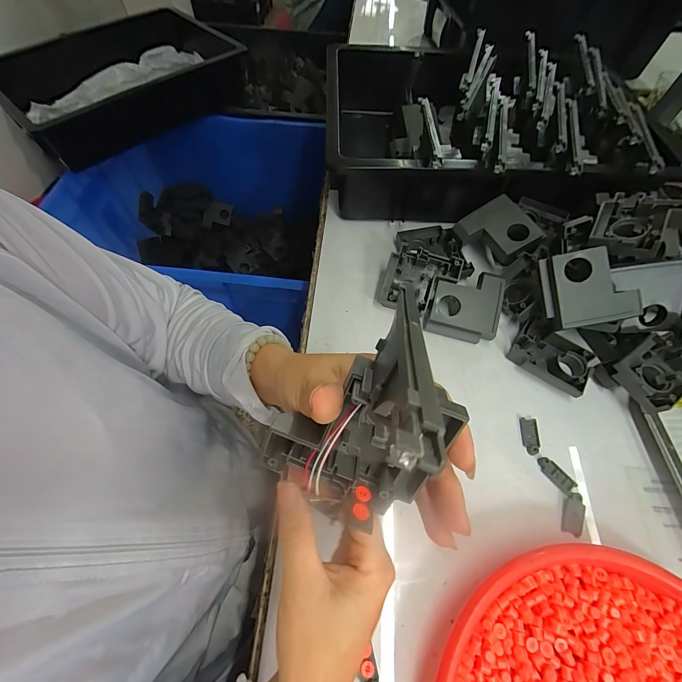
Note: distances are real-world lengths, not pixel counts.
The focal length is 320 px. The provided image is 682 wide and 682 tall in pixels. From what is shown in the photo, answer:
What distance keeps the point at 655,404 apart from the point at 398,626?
31.0 centimetres

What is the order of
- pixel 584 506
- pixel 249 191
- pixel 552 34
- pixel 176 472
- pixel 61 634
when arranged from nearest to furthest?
pixel 61 634, pixel 176 472, pixel 584 506, pixel 552 34, pixel 249 191

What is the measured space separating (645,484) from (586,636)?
155mm

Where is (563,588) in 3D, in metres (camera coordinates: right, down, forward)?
(0.169, 0.187, 0.238)

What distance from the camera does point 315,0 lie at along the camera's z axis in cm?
140.4

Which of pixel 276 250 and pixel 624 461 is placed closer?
pixel 624 461

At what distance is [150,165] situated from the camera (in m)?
0.872

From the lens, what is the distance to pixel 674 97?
591 millimetres

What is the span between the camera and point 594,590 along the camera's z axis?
0.237 metres

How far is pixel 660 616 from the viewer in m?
0.234

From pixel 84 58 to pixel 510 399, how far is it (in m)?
1.216

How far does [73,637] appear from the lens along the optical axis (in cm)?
14.3

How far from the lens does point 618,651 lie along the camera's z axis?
22.0 centimetres

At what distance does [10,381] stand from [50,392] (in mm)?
16

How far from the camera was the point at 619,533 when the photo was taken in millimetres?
280

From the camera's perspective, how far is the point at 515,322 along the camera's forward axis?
39.1 centimetres

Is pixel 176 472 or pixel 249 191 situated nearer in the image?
pixel 176 472

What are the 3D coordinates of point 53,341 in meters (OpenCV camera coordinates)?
(-0.157, 0.000, 0.174)

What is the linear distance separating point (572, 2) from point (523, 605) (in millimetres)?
957

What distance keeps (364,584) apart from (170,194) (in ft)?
3.413

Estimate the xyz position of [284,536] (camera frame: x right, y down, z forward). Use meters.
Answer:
(-0.031, 0.106, 0.171)

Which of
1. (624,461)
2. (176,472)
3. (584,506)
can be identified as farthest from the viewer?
(624,461)

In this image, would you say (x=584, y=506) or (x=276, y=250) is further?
(x=276, y=250)
